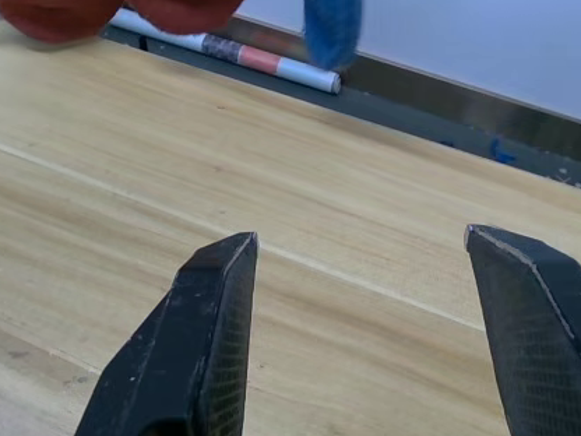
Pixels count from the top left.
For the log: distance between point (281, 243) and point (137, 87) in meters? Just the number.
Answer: 0.124
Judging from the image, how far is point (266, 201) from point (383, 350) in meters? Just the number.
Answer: 0.089
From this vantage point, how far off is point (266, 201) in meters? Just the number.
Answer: 0.268
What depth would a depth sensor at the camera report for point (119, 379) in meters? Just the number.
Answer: 0.065
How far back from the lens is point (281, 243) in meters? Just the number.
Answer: 0.256
